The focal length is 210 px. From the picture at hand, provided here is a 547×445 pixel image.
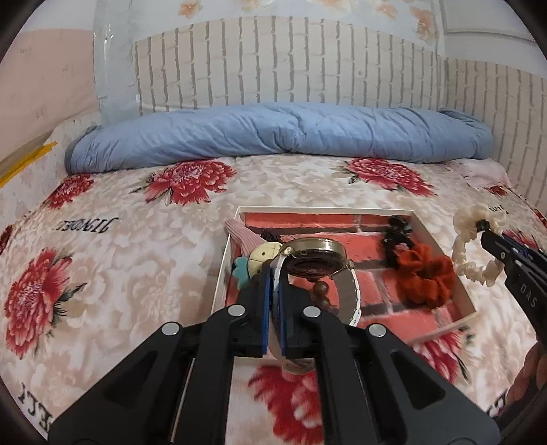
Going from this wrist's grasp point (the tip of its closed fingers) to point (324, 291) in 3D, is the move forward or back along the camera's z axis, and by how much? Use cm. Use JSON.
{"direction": "forward", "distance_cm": 8.8}

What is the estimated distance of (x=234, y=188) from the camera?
0.48 meters

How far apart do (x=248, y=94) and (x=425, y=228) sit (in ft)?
3.12

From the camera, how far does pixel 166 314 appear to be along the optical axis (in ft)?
0.69

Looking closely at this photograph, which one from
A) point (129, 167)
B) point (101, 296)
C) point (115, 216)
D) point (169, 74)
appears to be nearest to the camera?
point (101, 296)

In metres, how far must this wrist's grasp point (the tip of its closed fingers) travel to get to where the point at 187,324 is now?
0.15

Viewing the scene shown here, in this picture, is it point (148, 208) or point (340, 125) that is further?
point (340, 125)

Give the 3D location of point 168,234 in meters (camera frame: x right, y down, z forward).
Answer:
(-0.183, 0.029, 0.335)

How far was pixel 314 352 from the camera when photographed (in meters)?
0.06

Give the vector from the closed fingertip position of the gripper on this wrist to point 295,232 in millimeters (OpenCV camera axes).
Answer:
(36, -12, 212)

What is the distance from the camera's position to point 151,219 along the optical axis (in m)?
0.38

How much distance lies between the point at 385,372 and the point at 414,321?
0.23 meters

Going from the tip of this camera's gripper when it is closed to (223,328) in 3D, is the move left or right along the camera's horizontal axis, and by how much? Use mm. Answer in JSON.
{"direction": "left", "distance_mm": 17}

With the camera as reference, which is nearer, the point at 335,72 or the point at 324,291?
the point at 324,291

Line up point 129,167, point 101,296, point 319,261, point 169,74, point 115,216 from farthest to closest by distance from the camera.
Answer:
point 169,74 → point 129,167 → point 115,216 → point 101,296 → point 319,261

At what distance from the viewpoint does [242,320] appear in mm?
73

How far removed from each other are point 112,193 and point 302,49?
1.00 meters

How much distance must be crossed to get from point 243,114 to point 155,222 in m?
0.46

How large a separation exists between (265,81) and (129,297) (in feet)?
3.33

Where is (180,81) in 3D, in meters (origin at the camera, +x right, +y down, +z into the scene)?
(-0.467, -0.683, 0.826)

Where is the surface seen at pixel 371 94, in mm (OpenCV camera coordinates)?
(527, -662, 909)

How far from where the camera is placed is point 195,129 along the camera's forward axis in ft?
2.00

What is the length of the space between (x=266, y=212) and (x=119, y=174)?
622 millimetres

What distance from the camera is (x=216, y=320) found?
0.226ft

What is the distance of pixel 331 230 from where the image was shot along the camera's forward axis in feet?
1.14

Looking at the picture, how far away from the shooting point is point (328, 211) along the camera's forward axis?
0.35 metres
